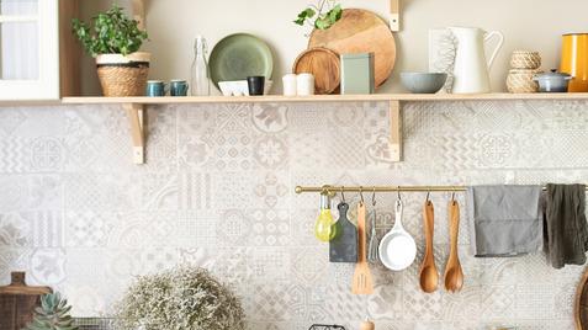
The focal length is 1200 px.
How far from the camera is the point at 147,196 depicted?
3.92 meters

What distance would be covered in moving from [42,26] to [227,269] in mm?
970

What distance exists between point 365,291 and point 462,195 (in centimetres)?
44

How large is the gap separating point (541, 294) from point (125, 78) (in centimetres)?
148

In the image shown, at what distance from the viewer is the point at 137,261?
154 inches

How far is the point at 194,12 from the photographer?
391 centimetres

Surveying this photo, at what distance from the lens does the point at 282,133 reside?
389 centimetres

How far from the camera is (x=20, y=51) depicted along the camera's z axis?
12.0ft

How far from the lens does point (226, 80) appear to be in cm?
389

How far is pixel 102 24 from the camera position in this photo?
3.69 m

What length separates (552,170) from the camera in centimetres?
383

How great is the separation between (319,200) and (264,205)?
18cm

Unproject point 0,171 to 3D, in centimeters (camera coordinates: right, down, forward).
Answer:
(-97, 2, 395)

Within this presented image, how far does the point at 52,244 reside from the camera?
12.9 feet

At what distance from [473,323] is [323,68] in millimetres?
950

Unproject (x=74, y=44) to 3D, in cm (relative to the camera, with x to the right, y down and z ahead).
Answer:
(-70, -38, 384)

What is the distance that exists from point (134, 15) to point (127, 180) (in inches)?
21.1

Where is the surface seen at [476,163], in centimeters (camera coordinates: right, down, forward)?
(59, -1, 384)
